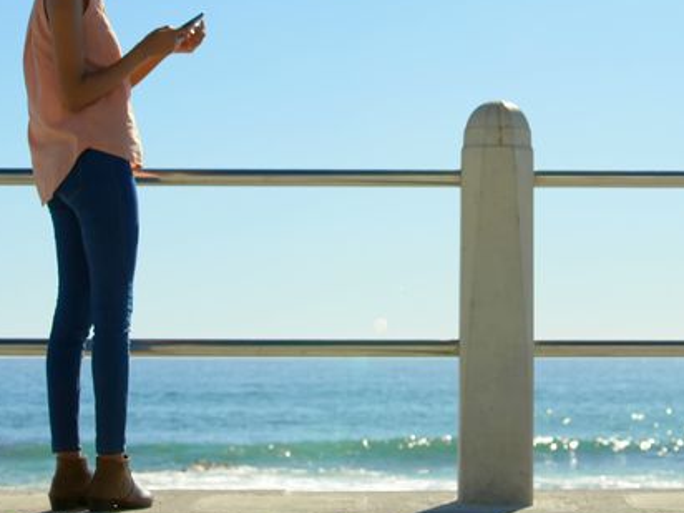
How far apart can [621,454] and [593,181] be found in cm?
2818

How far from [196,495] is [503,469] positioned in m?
0.90

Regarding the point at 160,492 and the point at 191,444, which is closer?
the point at 160,492

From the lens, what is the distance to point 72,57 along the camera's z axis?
12.8ft

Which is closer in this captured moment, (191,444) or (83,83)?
(83,83)

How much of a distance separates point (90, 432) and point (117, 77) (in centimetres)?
3258

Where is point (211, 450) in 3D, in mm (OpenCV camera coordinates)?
(-2631, 3947, 30733)

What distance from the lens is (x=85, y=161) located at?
399cm

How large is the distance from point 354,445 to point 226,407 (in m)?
9.24

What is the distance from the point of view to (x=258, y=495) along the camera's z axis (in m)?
4.47

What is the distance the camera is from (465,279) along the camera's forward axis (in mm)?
4298

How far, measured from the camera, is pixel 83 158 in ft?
13.1

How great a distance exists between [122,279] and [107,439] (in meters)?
0.42

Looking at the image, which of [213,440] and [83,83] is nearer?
[83,83]

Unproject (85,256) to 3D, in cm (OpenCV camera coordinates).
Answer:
(-70, 0, 414)

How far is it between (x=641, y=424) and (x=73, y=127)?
38879 mm

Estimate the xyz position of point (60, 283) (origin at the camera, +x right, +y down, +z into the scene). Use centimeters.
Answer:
(-77, 7, 414)

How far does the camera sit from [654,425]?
40.5m

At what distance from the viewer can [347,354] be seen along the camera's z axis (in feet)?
13.7

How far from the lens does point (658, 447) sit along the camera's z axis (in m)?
33.2

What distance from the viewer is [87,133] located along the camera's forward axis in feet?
13.0
